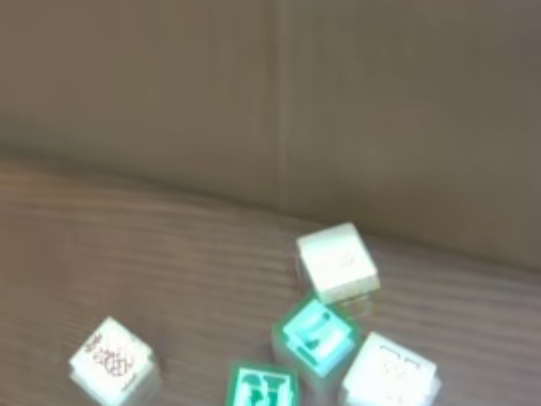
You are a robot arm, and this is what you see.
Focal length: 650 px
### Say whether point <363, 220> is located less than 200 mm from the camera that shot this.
nope

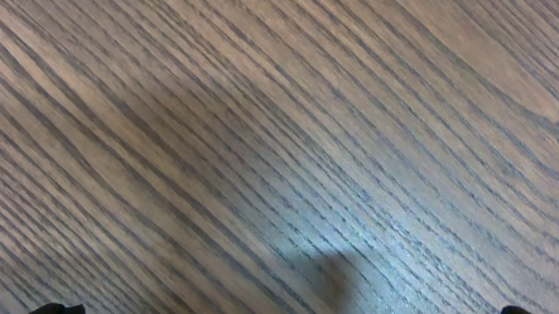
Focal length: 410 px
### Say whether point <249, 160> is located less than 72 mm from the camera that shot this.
nope

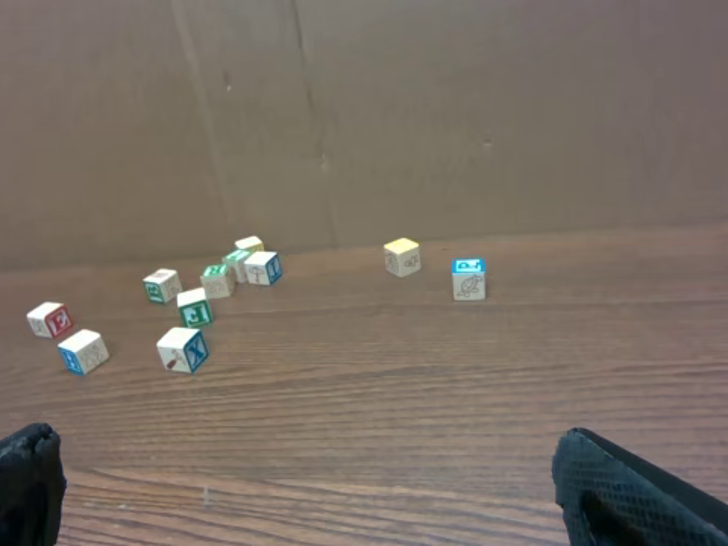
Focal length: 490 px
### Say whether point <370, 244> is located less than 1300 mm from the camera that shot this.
yep

